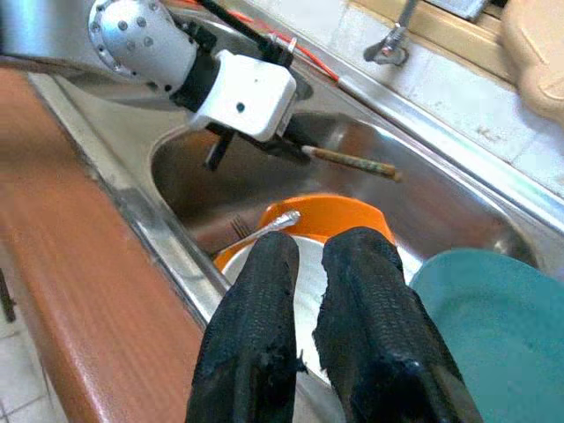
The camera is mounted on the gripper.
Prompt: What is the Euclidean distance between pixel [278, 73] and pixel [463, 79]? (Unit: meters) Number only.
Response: 0.404

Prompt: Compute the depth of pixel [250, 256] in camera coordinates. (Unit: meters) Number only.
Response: 0.087

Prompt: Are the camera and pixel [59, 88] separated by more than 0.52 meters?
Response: Nope

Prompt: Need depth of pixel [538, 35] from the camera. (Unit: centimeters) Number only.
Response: 43.5

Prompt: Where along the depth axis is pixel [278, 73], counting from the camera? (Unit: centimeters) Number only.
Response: 22.9

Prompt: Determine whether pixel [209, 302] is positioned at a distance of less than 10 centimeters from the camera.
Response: Nope

